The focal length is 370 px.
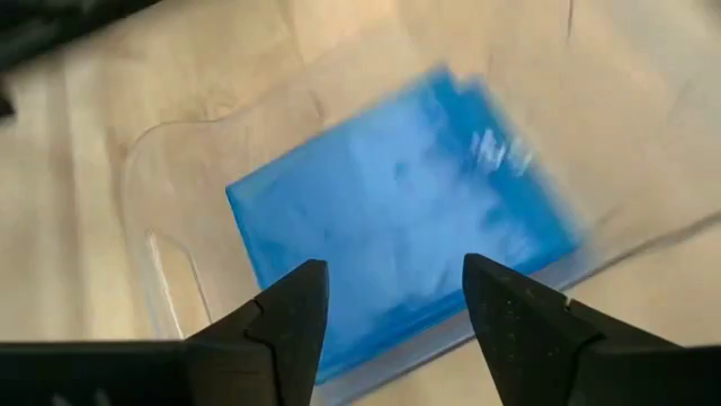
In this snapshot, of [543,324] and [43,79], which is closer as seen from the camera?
[543,324]

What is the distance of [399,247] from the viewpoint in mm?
231

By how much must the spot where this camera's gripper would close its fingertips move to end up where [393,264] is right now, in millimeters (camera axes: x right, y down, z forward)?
(9, 19, 119)

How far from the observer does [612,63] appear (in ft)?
0.828

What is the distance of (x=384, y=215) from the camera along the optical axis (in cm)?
23.8

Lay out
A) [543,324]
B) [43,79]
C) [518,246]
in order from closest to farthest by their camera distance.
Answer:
[543,324]
[518,246]
[43,79]

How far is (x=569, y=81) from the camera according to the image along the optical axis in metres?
0.256

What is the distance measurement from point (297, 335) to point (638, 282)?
23.1 cm

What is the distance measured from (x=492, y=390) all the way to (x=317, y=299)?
187mm

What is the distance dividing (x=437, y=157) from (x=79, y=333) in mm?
324

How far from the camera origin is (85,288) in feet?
1.024

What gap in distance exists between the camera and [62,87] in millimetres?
381

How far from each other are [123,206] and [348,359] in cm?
24.9

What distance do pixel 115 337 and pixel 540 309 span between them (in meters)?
0.334

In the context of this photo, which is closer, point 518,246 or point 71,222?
point 518,246

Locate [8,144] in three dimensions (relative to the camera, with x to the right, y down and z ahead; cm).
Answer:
(-37.1, -6.2, 37.9)

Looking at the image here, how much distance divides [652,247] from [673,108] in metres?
0.094

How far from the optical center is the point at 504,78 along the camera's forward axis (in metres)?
0.268

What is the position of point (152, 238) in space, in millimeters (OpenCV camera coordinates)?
(-178, 30, 309)

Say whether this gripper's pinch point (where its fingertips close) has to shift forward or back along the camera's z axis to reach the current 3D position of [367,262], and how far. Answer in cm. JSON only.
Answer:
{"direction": "forward", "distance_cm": 12.4}

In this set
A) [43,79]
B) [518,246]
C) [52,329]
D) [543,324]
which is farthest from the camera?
[43,79]

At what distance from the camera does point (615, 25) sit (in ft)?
0.848

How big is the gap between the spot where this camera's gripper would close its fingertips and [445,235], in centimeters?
12.3

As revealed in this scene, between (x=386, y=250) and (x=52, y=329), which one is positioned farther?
(x=52, y=329)

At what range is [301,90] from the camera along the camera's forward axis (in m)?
0.309

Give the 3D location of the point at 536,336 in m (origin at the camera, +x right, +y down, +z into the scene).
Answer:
(0.034, 0.026, 0.070)

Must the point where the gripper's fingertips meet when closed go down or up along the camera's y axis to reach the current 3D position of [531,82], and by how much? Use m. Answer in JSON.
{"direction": "up", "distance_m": 0.106}
